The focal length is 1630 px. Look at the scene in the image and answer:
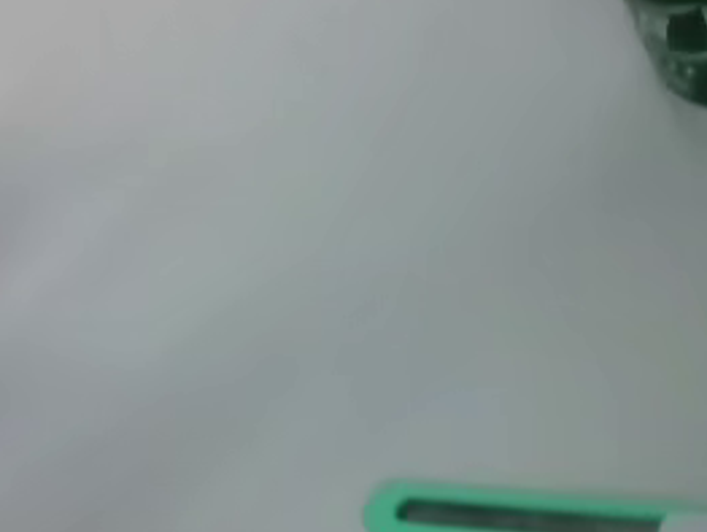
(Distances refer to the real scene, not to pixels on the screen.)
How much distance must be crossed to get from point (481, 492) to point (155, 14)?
23.0 cm

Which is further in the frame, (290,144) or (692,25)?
(290,144)

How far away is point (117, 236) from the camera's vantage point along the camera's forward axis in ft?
1.644

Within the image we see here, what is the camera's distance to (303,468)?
42.5 cm

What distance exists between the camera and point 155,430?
1.490 feet

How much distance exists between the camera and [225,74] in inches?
20.39

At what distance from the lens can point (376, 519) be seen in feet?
1.308

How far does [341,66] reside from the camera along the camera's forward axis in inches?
19.58

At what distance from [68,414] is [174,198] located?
73 mm

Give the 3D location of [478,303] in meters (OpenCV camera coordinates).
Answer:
(0.033, 0.010, 0.428)

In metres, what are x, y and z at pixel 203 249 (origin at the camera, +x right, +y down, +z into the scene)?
(-0.043, -0.004, 0.482)

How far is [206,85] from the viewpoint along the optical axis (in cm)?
51.9

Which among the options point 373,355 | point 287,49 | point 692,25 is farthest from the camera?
point 287,49

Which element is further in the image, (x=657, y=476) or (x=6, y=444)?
(x=6, y=444)

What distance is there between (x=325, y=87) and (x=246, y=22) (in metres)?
0.046

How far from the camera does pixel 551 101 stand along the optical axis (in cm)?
45.4

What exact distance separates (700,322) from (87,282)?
0.193 meters

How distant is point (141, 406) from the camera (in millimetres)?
461

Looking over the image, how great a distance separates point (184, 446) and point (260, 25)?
146mm

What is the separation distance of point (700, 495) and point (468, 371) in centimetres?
7.5

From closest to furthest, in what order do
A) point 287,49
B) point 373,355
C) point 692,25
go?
point 692,25
point 373,355
point 287,49

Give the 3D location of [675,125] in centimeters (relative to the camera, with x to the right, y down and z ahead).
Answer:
(8.5, -3.7, 43.0)
